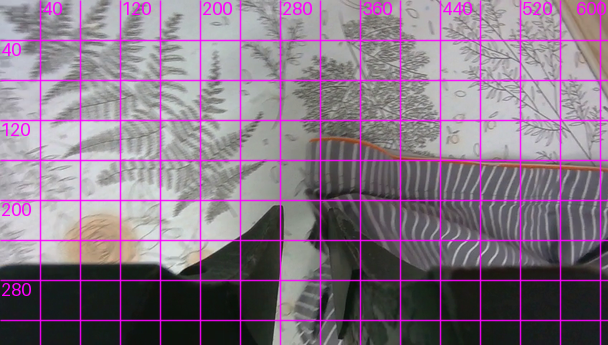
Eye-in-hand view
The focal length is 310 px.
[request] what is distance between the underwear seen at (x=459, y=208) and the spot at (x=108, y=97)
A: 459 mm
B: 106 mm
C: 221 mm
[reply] C
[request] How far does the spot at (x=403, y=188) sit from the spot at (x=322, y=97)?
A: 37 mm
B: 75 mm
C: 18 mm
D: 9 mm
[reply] B
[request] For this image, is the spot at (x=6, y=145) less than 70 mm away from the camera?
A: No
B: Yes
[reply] A
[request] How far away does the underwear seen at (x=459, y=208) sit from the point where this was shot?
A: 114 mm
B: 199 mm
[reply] B
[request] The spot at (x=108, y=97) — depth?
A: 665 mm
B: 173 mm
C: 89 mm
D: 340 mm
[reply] B
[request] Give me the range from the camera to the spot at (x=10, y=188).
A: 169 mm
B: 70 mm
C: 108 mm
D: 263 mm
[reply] A
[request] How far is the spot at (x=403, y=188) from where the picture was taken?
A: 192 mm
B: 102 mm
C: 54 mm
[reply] A
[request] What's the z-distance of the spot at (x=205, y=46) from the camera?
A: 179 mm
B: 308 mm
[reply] A
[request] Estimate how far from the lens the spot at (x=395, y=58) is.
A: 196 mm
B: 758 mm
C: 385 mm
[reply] A
